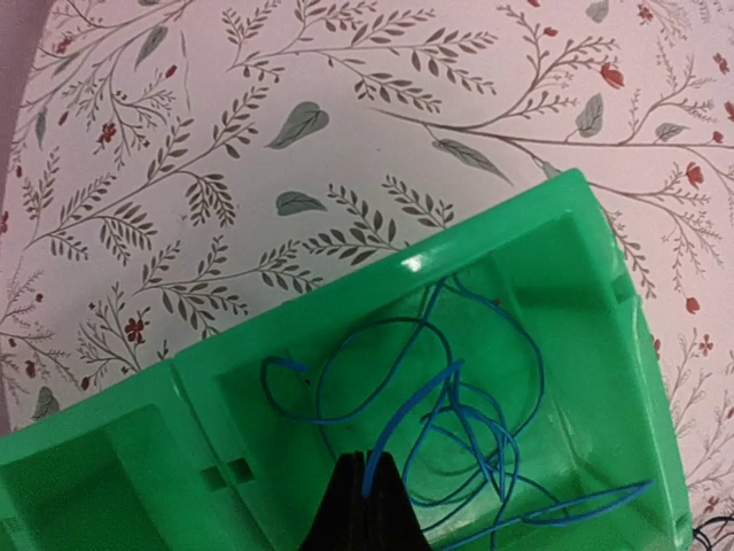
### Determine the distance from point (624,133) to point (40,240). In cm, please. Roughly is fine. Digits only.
34

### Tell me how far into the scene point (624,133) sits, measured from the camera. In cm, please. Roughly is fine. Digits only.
17

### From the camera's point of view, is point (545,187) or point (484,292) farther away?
point (484,292)

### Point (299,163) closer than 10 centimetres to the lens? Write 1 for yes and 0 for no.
0

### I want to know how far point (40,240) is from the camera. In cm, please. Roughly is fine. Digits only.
18

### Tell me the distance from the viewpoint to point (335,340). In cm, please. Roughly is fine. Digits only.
17

